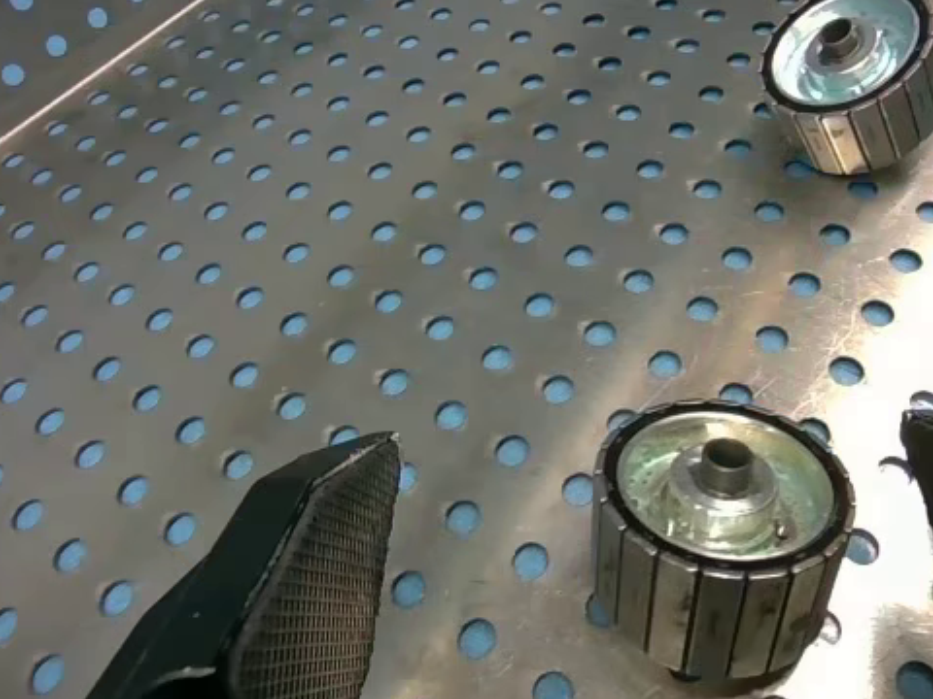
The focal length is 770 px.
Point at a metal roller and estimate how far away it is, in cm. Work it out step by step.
Pixel: (722, 503)
Edge pixels: (723, 402), (723, 678)
Apparent size = 678 - 402 = 276 px
Actual size: about 4.3 cm
Depth = focal length * actual size / apparent size = 770 * 4.3 / 276 = 12.0 cm
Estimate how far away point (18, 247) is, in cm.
21.8
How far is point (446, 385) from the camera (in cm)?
16.8
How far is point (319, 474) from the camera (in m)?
0.08
